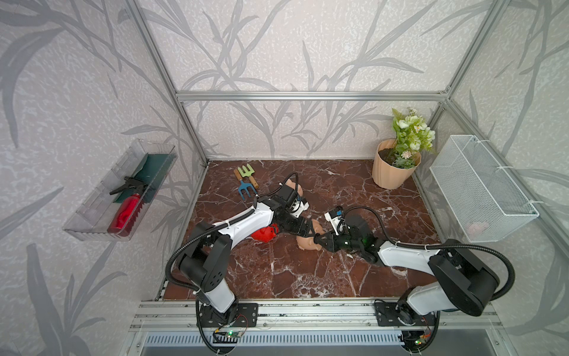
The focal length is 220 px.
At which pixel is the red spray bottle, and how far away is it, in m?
(125, 215), 0.599 m
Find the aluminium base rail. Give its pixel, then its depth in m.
(348, 327), 0.731 m
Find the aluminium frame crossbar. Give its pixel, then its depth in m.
(183, 97), 0.949 m
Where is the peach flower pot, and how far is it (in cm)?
(386, 175), 100.4 cm
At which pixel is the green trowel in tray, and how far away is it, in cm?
(153, 168), 76.9 cm
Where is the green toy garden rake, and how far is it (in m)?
(249, 173), 1.155 m
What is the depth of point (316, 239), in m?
0.83
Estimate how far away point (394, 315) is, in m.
0.74
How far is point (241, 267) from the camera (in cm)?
86.1
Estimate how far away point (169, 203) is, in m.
0.96
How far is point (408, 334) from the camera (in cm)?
82.6
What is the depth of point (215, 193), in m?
1.09
